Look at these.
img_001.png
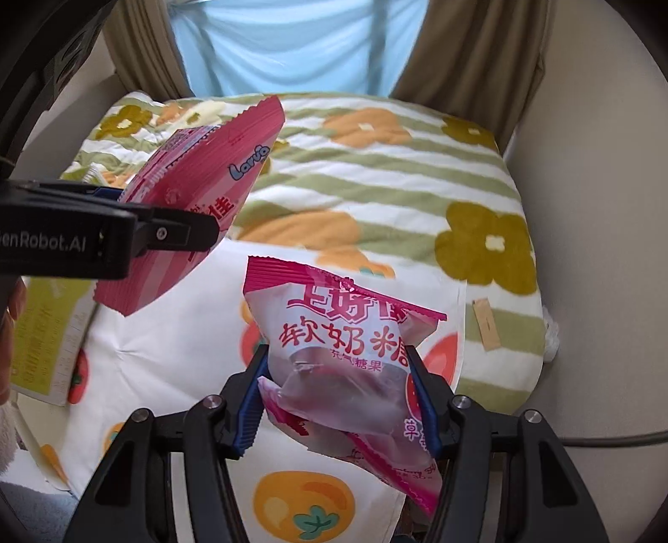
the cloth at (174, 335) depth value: 0.23 m
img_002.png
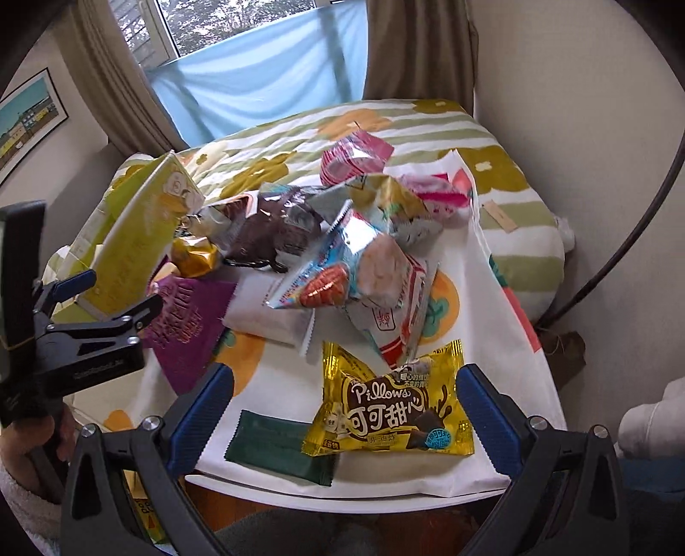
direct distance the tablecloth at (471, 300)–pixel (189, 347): 0.27 m
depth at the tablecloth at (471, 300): 0.22 m
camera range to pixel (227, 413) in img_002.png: 0.21 m
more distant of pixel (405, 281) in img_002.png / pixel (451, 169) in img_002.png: Pixel (451, 169) in img_002.png
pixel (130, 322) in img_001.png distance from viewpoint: 0.23 m
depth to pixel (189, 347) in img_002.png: 0.22 m
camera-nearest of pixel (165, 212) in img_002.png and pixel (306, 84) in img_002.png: Pixel (165, 212) in img_002.png
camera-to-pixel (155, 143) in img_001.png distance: 0.80 m
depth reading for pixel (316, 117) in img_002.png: 0.95 m
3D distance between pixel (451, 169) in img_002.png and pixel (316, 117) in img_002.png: 0.91 m
